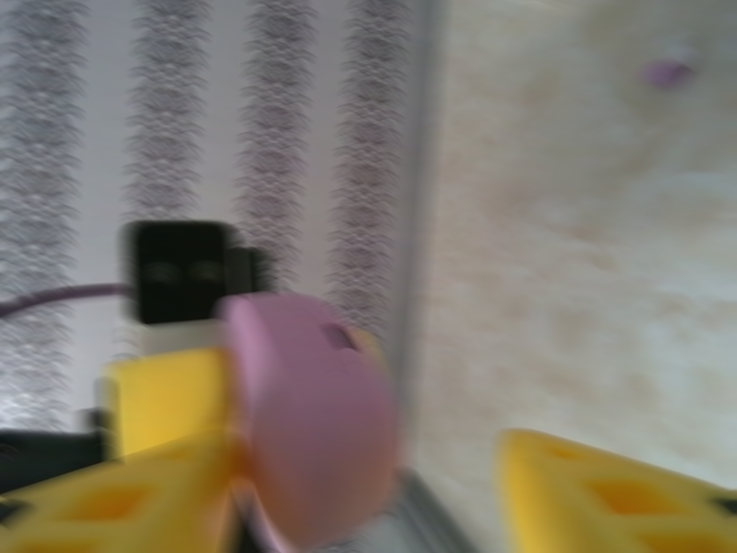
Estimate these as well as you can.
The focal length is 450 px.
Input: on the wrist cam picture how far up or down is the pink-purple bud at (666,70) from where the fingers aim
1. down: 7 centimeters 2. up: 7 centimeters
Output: 2
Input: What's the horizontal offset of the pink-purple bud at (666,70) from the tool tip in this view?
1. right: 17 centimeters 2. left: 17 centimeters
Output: 1
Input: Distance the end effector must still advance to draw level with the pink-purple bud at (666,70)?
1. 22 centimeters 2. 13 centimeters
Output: 1
